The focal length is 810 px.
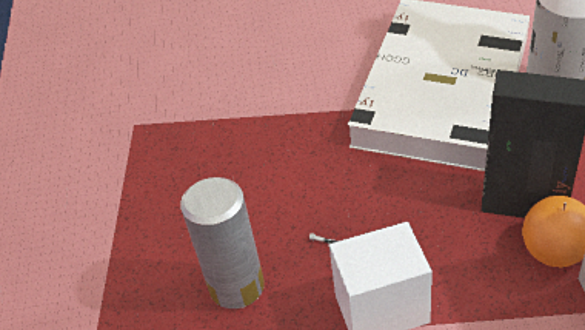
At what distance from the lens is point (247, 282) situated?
0.75 metres

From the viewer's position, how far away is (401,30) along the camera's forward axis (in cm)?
99.0

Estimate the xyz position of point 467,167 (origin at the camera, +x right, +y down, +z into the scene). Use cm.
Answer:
(19.0, 0.2, 86.8)

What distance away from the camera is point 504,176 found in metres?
0.78

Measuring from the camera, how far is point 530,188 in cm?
77.8

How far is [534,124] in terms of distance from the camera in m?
0.72

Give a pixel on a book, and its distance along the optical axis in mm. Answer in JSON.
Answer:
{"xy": [437, 82], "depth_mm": 918}

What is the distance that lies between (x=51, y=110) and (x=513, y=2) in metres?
0.60

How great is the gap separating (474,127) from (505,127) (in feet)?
0.43

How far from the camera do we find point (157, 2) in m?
1.14

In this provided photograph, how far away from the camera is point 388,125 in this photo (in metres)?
0.88

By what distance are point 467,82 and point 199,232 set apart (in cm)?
38.3

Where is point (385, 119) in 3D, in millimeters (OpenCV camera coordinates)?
(102, -50, 885)

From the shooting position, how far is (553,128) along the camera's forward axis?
715mm

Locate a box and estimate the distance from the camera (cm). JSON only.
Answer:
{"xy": [382, 282], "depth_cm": 67.9}
